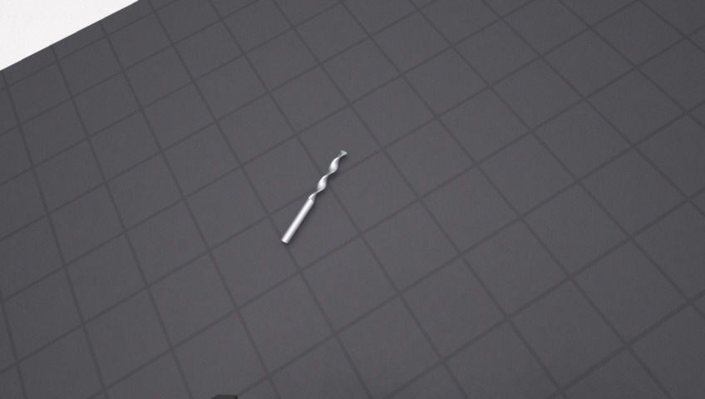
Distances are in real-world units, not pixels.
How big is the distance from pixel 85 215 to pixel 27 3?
0.176 meters

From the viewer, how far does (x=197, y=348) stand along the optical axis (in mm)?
206

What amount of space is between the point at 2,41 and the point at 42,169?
112mm

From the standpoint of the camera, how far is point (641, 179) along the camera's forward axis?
21.4 cm

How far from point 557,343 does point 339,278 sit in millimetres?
95

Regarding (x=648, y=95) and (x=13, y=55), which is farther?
(x=13, y=55)

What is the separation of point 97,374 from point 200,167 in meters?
0.107

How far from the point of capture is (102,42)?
0.287 m

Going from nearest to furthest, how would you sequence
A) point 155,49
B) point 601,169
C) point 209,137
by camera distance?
point 601,169
point 209,137
point 155,49

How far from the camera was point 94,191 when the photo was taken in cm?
24.5

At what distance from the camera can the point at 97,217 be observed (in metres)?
0.239

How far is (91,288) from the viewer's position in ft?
0.733

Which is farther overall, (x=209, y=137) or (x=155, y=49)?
(x=155, y=49)

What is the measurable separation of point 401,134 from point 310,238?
70 mm

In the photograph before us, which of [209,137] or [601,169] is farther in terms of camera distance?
[209,137]

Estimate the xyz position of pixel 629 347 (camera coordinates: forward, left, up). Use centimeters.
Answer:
(18.7, -11.2, -5.9)

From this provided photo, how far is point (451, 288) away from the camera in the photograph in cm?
20.4

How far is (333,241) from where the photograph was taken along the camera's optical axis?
21.9 centimetres

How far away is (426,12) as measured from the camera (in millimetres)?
268

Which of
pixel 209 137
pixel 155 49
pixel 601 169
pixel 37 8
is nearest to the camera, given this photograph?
pixel 601 169

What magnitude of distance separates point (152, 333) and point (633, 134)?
24.4 cm

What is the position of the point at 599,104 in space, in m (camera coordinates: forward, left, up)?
(0.231, -0.123, 0.047)

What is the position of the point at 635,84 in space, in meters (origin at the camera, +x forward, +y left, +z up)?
(0.234, -0.142, 0.058)
